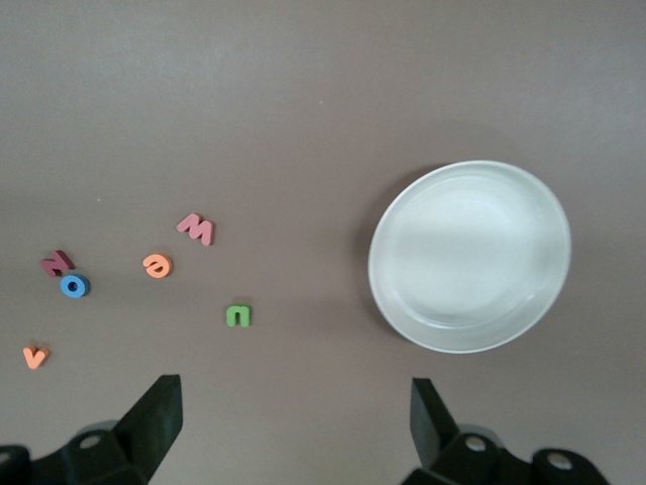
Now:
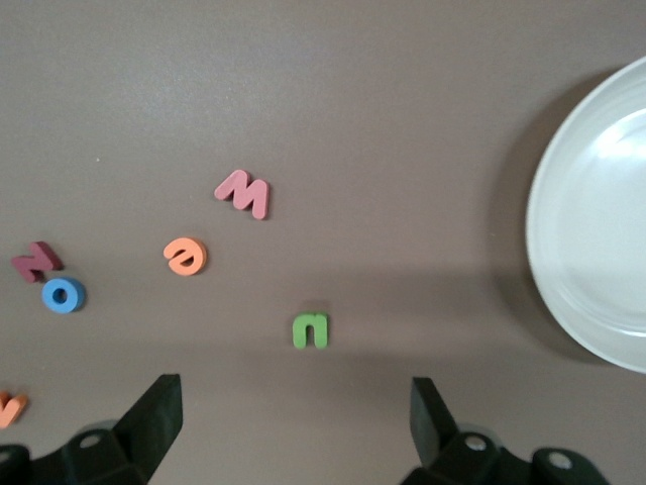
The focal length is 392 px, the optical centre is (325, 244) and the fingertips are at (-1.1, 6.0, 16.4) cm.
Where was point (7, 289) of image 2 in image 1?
[36, 280]
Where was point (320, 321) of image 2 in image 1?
[244, 310]
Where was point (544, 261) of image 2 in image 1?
[380, 278]
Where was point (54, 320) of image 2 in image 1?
[68, 301]
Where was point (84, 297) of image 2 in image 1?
[89, 288]
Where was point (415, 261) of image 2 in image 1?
[307, 275]
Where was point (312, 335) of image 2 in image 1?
[239, 318]
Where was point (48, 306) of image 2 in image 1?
[65, 293]
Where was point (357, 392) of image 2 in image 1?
[269, 354]
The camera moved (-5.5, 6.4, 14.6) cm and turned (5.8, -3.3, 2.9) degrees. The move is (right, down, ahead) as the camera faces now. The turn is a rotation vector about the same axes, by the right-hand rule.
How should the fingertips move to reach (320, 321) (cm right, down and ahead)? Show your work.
Match in image 1: (244, 310)
Lens distortion: small
With the camera's turn undone = (244, 310) rotated by (-5.8, 3.3, -2.9) degrees = (270, 354)
Parallax in x = 270 − 320 = -50 px
Pixels from centre = 270 − 325 = -55 px
Depth = (focal length × move right − pixels from centre × move ahead) / parallax = (392 × (-5.5) − (-55) × 14.6) / (-50) = (-2156 − (-803)) / (-50) = -1353 / (-50) = 27.1 cm
Right of the camera = (x − centre x) × depth / focal length = (320 − 325) × 27.1 / 392 = -0.3 cm
Down from the camera = (y − centre y) × depth / focal length = (321 − 244) × 27.1 / 392 = 5.3 cm
Offset = (right, down, depth) − fingertips = (-0.3, 5.3, 27.1) − (-1.1, 6.0, 16.4) = (0.8, -0.7, 10.7) cm
Is that point where the fingertips would close? no
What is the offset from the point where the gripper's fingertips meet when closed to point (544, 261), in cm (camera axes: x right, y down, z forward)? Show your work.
Match in image 1: (380, 278)
Lens distortion: small
With the camera's turn undone = (380, 278) rotated by (-5.8, 3.3, -2.9) degrees = (407, 316)
Parallax in x = 407 − 544 = -137 px
Pixels from centre = 407 − 325 = 82 px
Depth = (focal length × move right − pixels from centre × move ahead) / parallax = (392 × (-5.5) − 82 × 14.6) / (-137) = (-2156 − 1197.2) / (-137) = -3353.2 / (-137) = 24.5 cm
Right of the camera = (x − centre x) × depth / focal length = (544 − 325) × 24.5 / 392 = 13.7 cm
Down from the camera = (y − centre y) × depth / focal length = (261 − 244) × 24.5 / 392 = 1.1 cm
Offset = (right, down, depth) − fingertips = (13.7, 1.1, 24.5) − (-1.1, 6.0, 16.4) = (14.8, -4.9, 8.1) cm
Is that point where the fingertips would close? no
